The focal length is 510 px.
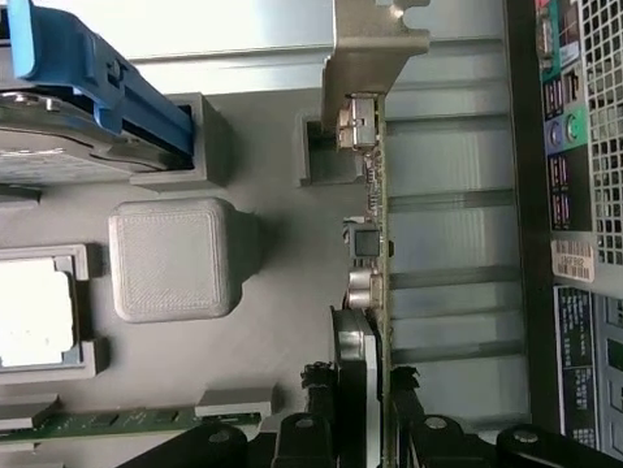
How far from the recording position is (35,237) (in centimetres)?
26.2

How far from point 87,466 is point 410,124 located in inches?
9.47

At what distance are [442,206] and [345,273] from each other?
62 millimetres

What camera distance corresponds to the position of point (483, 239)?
26.4 centimetres

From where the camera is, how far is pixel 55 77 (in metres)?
0.108

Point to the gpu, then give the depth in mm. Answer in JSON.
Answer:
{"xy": [372, 252], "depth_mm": 153}

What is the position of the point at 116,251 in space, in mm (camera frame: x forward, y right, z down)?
(121, -45, 4)

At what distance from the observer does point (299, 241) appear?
263 millimetres

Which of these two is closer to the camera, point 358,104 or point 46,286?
point 358,104

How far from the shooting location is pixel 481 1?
0.260m

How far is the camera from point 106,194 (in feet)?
0.853

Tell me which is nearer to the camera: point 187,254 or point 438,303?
point 187,254

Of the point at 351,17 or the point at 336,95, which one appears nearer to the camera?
the point at 351,17

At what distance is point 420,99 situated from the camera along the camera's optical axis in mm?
263

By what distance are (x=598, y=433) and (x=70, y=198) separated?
28.9 cm

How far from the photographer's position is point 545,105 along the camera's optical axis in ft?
0.796

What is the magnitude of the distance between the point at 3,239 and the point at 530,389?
0.275 metres

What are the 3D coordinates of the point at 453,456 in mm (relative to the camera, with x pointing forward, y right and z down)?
(92, 26, 41)

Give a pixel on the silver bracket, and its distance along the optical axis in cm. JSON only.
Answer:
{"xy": [364, 43], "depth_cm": 12.1}
